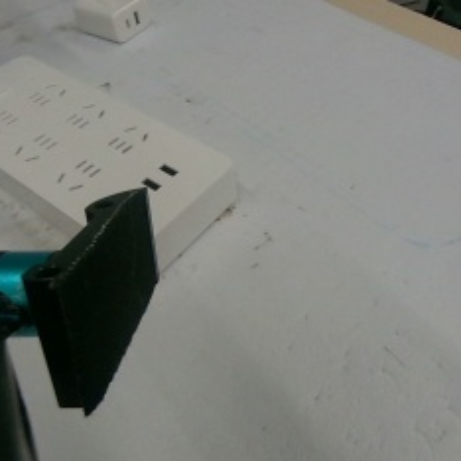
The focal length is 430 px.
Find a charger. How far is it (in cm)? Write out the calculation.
Location: (111, 20)
Edge pixels: (77, 21), (148, 21)
Apparent size = 148 - 77 = 71 px
Real size ≈ 6.6 cm
Depth = focal length * real size / apparent size = 430 * 6.6 / 71 = 40.0 cm
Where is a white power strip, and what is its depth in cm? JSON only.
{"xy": [60, 142], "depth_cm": 26.7}
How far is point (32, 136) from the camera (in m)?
0.271
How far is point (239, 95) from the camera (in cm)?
34.5
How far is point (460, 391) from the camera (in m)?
0.197
